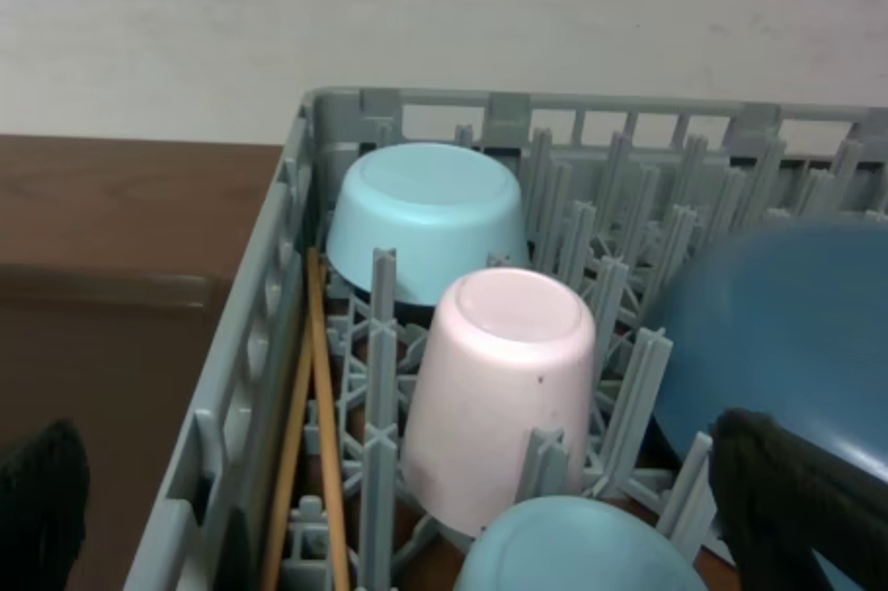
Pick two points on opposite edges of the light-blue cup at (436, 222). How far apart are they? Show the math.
Physical size ≈ 10.4 cm
Opposite edges: (329, 235), (521, 213)
Apparent size = sqrt((521 - 329)^2 + (235 - 213)^2) = 193 px
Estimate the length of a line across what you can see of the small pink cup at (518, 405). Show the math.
Physical size ≈ 6.2 cm
Opposite edges: (414, 390), (586, 415)
Apparent size = sqrt((586 - 414)^2 + (415 - 390)^2) = 174 px
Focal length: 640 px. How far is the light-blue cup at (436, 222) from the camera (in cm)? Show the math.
Distance from the camera = focal length * physical size / apparent size = 640 * 10.4 / 193 = 34.5 cm
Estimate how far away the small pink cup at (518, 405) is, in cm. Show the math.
Distance from the camera = focal length * physical size / apparent size = 640 * 6.2 / 174 = 22.8 cm
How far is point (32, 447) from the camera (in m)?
0.082
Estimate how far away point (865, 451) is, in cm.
20.2
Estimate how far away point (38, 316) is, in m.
0.381
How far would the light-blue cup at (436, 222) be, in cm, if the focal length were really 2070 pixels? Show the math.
Distance from the camera = focal length * physical size / apparent size = 2070 * 10.4 / 193 = 111.5 cm
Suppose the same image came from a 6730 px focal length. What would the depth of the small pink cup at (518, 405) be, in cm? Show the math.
Distance from the camera = focal length * physical size / apparent size = 6730 * 6.2 / 174 = 239.8 cm
